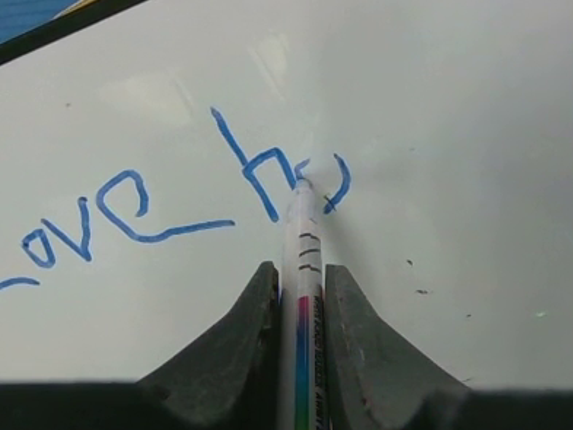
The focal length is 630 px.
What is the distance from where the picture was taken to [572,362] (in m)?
0.223

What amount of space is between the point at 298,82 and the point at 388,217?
0.174 feet

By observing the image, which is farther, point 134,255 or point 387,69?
point 134,255

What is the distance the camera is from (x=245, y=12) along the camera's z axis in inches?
7.04

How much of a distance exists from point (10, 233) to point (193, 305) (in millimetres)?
71

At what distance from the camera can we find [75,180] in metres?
0.215

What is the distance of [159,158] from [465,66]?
9.9 cm

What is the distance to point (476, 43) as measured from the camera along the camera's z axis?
17.3 centimetres

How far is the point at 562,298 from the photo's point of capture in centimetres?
21.0

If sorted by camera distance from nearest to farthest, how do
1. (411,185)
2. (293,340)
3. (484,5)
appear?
(293,340) → (484,5) → (411,185)

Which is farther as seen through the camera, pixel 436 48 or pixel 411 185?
pixel 411 185

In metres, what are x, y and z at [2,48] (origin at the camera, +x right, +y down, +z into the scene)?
(-0.089, -0.052, 0.198)

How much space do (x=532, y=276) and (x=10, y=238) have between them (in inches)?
7.25

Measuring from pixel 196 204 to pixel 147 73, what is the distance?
4.6cm

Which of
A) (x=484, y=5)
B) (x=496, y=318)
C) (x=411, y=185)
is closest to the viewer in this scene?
(x=484, y=5)

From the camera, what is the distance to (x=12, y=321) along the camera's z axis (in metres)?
0.254

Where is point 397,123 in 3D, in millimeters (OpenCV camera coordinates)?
(33, -28, 188)

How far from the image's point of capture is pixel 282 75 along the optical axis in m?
0.186

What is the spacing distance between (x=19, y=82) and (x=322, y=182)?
0.333 ft

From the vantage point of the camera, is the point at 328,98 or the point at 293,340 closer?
the point at 293,340

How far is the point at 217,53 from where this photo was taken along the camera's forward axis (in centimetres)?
18.6

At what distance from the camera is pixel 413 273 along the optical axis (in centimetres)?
21.3

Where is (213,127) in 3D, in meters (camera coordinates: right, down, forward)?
(-0.023, -0.027, 0.197)
